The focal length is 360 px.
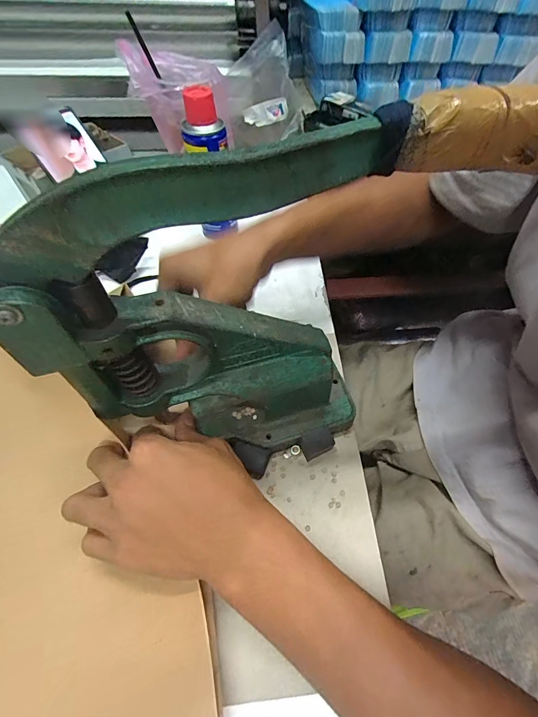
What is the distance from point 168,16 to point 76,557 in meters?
0.737

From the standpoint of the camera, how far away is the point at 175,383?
0.890 ft

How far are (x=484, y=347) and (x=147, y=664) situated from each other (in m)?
0.450

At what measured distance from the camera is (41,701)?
21.6 centimetres

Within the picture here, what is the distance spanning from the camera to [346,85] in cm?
57.6

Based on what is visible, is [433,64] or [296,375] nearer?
[296,375]

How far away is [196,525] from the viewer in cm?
21.5

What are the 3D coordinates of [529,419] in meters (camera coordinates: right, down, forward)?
(0.237, 0.056, 0.301)

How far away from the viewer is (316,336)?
281 millimetres

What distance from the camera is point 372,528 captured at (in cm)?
28.7

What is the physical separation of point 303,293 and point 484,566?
361 millimetres

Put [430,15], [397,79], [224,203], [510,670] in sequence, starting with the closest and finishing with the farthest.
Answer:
[224,203]
[430,15]
[397,79]
[510,670]

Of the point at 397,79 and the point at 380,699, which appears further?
the point at 397,79

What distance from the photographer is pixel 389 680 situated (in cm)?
17.1

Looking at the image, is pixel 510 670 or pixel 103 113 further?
pixel 510 670

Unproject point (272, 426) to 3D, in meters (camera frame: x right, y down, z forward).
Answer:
(0.007, 0.063, 0.327)

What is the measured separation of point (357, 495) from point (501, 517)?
0.163 m

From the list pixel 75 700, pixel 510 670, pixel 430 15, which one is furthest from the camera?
pixel 510 670

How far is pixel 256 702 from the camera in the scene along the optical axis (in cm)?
23.3

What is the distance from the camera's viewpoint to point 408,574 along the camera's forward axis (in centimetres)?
34.6

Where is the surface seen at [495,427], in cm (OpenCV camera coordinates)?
(24.1, 7.3, 35.4)

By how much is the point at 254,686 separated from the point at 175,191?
0.988 ft

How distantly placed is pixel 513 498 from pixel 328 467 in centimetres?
19.4
